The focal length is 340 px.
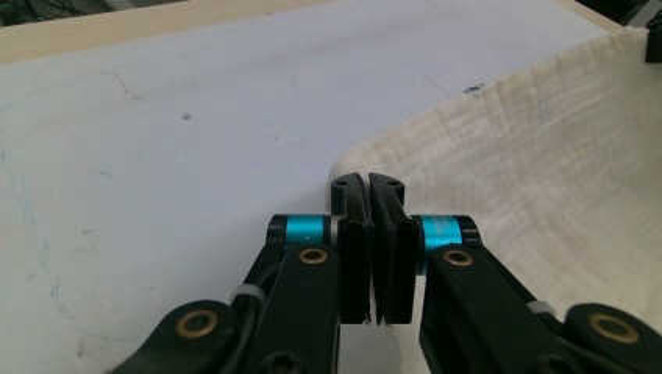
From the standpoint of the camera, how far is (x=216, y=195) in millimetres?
185

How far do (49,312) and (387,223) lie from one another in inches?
5.73

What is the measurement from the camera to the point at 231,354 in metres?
0.05

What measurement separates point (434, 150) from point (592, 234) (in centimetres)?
12.8

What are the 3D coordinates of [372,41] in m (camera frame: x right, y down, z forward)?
(0.041, -0.140, 0.324)

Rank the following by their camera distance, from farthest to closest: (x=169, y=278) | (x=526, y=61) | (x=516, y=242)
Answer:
(x=526, y=61) → (x=516, y=242) → (x=169, y=278)

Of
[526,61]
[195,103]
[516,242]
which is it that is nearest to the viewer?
[516,242]

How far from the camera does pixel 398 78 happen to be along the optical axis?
29.2 centimetres

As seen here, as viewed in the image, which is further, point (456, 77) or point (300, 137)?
point (456, 77)

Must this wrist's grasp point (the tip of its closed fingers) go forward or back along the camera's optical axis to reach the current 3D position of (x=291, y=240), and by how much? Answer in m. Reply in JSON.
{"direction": "back", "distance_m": 0.027}

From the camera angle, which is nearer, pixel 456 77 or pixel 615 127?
pixel 615 127

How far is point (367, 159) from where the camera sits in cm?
16.0

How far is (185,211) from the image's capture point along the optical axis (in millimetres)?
175

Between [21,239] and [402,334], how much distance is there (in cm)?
17.9

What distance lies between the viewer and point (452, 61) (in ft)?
1.07

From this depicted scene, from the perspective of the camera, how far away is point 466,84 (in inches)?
11.93

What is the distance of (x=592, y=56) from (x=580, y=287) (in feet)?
0.45

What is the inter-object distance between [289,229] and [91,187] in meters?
0.14

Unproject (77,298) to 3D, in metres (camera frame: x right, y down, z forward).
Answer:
(-0.106, 0.047, 0.141)

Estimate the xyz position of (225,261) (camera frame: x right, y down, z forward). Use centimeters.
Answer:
(-5.0, 3.6, 16.3)

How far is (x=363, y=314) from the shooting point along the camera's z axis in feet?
0.27

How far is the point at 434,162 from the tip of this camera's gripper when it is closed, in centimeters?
8.1

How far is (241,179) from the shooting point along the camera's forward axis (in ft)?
0.64

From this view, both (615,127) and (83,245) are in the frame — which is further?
(615,127)

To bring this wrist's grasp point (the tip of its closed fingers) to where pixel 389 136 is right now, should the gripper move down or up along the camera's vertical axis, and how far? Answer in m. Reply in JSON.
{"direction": "up", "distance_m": 0.031}

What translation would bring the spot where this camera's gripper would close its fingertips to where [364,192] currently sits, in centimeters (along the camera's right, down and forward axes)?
(0.0, -0.5, -0.7)

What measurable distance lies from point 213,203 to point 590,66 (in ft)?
0.79
